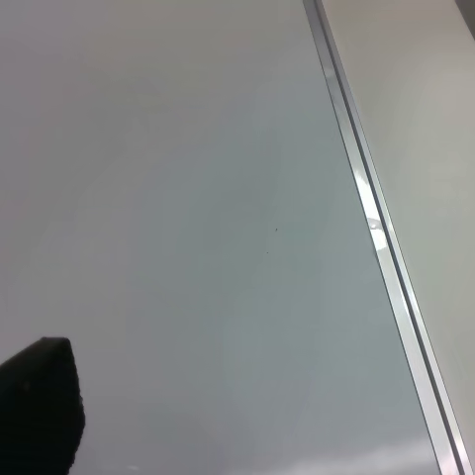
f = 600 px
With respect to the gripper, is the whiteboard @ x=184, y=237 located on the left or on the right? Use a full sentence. Relative to the gripper, the whiteboard @ x=184, y=237 is on the left.
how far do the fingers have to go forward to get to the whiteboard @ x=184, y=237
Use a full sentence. The forward offset of the whiteboard @ x=184, y=237 from the gripper's fingertips along the tool axis is 29.7 cm.
